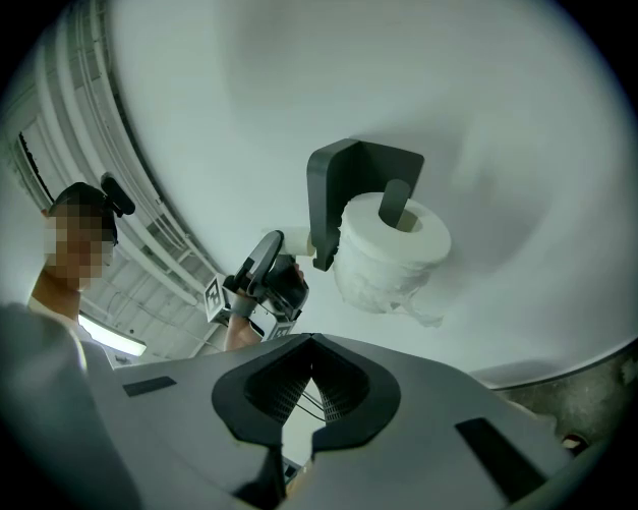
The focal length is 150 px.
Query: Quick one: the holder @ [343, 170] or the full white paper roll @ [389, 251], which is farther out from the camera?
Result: The farther one is the holder.
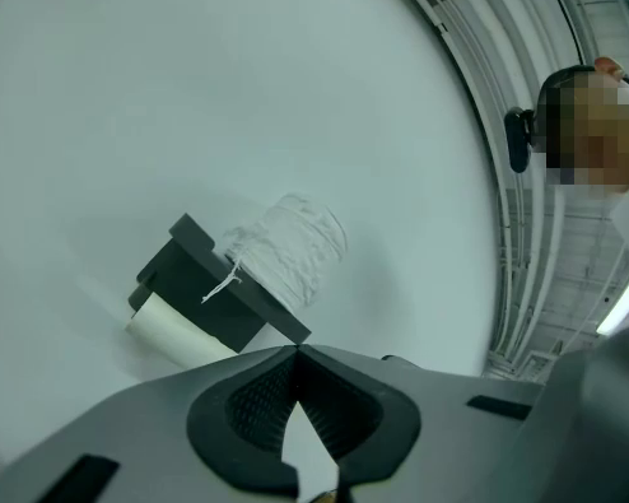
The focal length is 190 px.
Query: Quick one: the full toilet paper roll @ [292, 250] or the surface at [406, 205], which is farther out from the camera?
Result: The farther one is the surface at [406, 205].
